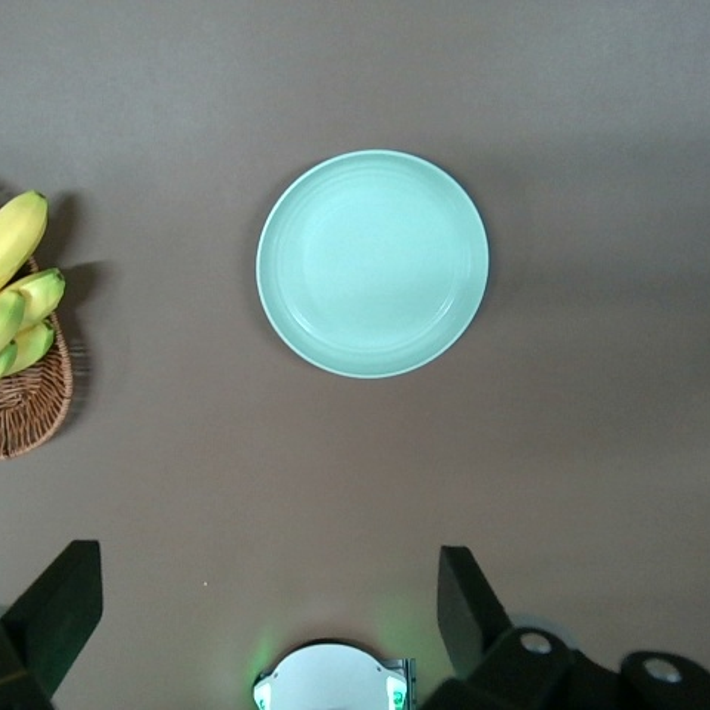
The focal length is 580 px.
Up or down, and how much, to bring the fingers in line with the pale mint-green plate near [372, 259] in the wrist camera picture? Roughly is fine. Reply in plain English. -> 0.12 metres up.
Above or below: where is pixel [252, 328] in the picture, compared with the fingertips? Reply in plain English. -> Pixel [252, 328] appears above the fingertips in the picture.
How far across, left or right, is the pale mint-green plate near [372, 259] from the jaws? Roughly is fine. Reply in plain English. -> About 0.07 metres to the right.
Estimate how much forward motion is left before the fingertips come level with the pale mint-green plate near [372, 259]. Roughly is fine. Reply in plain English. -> Roughly 0.36 metres ahead of the tips.
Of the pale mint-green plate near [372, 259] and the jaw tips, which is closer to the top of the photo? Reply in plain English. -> The pale mint-green plate near [372, 259] is nearer the top of the photo than the jaw tips.
